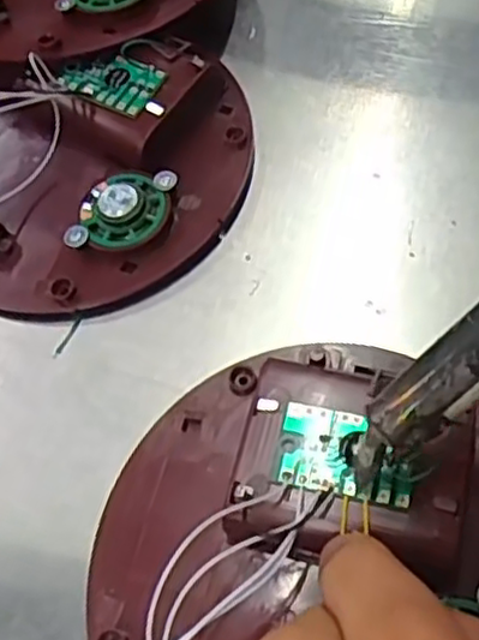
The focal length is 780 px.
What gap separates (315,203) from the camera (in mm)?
263

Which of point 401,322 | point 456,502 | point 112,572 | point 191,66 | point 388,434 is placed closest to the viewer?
point 388,434

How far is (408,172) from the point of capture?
260 mm

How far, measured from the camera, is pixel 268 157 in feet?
0.892

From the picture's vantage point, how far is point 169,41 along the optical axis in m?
0.272

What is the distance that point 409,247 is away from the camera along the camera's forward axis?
0.249 meters

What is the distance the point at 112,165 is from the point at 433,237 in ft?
0.360

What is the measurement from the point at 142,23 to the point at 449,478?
0.186 meters

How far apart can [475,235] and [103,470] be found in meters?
0.136

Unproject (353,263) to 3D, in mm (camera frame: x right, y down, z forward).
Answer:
(37, -18, 249)

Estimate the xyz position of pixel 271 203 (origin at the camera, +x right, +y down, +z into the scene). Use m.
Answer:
(0.011, -0.040, 0.264)

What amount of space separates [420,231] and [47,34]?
0.481 feet

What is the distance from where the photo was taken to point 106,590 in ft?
0.700

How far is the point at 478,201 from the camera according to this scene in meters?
0.254

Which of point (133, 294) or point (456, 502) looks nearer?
point (456, 502)

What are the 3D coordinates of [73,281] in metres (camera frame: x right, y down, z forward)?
(-0.052, -0.013, 0.254)

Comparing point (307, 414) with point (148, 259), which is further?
point (148, 259)

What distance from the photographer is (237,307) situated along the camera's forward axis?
24.8 centimetres

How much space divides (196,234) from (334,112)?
7.0cm

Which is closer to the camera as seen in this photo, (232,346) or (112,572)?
(112,572)

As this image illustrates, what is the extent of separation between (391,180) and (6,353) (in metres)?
0.137

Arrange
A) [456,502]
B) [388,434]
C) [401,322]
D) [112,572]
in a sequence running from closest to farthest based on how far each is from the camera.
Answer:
[388,434] < [456,502] < [112,572] < [401,322]

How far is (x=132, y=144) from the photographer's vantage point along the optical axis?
26.1 centimetres
